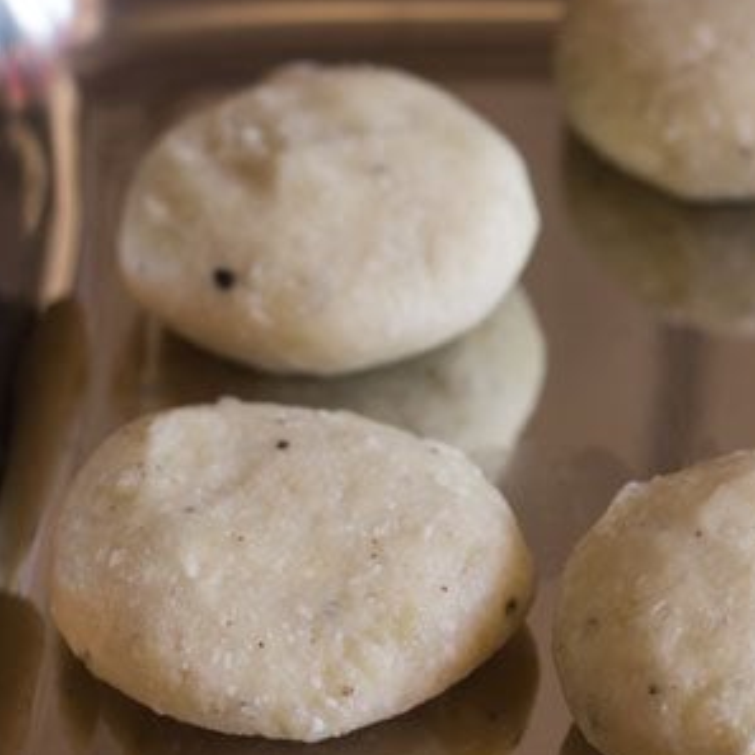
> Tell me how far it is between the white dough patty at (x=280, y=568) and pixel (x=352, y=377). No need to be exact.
6 cm.
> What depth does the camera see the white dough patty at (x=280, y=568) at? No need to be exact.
40 cm.
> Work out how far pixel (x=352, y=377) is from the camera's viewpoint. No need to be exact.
46 cm.
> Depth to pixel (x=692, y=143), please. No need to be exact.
48 cm.
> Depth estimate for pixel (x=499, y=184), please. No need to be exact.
46 cm.
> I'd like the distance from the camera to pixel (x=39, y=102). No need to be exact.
51 cm.
